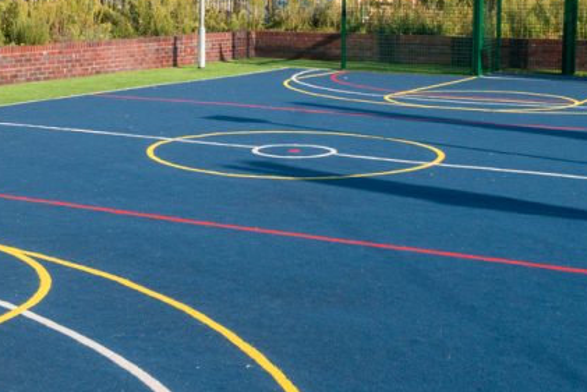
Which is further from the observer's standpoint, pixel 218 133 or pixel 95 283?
pixel 218 133

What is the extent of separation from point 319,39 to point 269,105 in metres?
9.65

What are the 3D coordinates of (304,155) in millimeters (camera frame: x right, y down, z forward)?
(127, -495, 12648)

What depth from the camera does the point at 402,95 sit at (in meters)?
19.6

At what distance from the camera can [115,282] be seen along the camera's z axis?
23.7 ft

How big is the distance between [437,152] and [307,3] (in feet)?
52.5

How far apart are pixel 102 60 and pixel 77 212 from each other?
47.4ft

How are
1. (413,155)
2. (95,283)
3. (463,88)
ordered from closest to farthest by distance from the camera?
(95,283) → (413,155) → (463,88)

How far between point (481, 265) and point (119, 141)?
7.01 m

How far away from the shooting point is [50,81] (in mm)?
21544

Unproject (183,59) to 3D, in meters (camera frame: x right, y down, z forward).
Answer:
(-2.74, -3.40, 25.70)

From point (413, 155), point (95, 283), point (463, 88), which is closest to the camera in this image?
point (95, 283)

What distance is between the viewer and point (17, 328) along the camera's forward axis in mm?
6221

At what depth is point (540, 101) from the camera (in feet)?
62.4

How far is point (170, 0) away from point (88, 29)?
2989 mm

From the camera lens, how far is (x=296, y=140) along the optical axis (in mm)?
13848

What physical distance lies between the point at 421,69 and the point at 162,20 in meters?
6.50

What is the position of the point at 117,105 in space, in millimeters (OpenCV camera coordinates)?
(-3033, -1565, 17803)

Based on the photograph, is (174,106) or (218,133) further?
(174,106)

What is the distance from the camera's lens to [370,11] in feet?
87.7

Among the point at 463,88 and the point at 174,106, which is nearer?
the point at 174,106

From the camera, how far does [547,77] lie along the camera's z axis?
23523 millimetres

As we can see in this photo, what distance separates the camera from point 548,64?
24285mm
